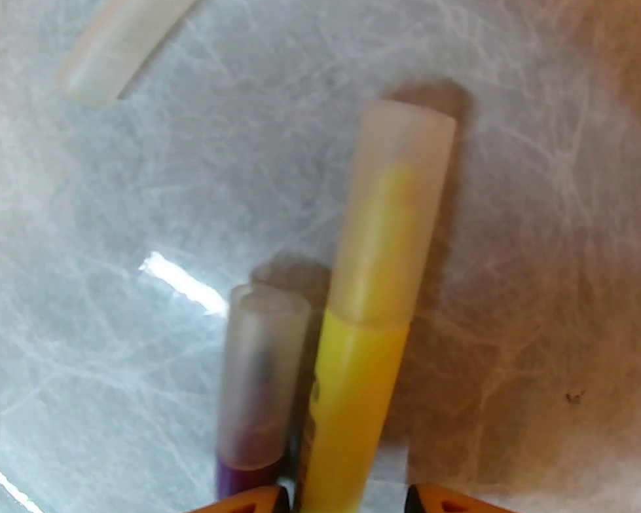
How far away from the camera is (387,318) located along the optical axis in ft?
0.234

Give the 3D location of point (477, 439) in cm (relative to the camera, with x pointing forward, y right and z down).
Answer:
(8.7, 3.5, 4.0)

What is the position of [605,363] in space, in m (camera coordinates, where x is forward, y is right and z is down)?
(0.077, 0.061, 0.023)

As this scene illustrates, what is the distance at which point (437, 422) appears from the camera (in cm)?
8.7

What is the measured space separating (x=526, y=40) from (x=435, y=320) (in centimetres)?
5.6

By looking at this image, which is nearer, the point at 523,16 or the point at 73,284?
the point at 523,16

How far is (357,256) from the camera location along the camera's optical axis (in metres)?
0.071

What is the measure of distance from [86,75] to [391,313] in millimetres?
77

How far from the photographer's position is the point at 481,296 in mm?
79

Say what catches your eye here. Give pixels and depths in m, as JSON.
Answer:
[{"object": "fitted cap", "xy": [391, 213], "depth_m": 0.069}, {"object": "yellow pen", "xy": [352, 423], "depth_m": 0.076}, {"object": "purple pen", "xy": [247, 474], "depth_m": 0.088}]

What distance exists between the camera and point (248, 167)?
81 millimetres

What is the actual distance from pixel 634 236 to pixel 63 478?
18.1cm

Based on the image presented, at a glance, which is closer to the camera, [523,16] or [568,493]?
[523,16]

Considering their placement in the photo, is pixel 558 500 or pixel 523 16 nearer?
pixel 523 16

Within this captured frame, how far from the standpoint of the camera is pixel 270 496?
0.258ft

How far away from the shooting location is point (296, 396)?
0.299ft

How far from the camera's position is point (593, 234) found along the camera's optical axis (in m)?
0.072

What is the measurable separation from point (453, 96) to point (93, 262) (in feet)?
0.278
